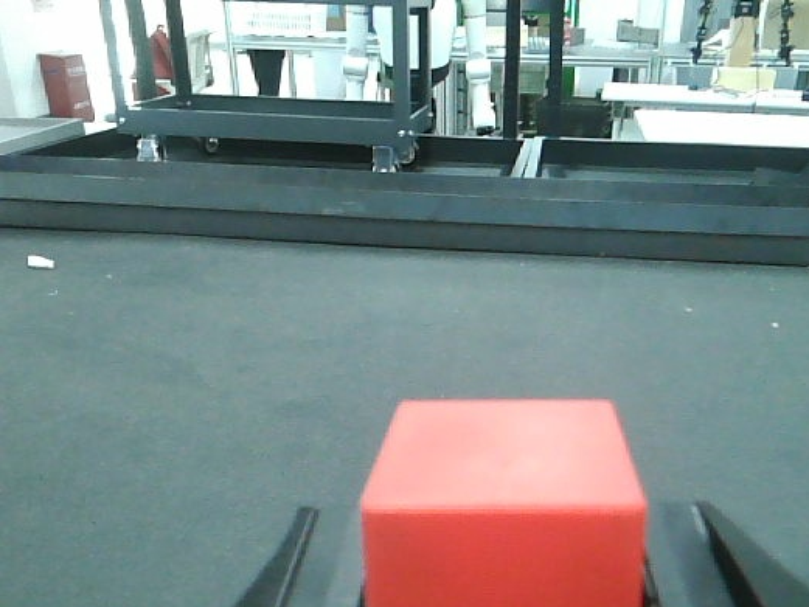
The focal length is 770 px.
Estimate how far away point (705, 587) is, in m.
0.096
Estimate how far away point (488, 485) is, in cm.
9.0
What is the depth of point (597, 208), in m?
1.009
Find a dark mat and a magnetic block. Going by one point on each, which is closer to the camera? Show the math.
Dark mat: pixel (232, 356), depth ≈ 75.4 cm
Magnetic block: pixel (503, 565), depth ≈ 9.0 cm
Compare the depths: 9.0 < 75.4
Answer: magnetic block
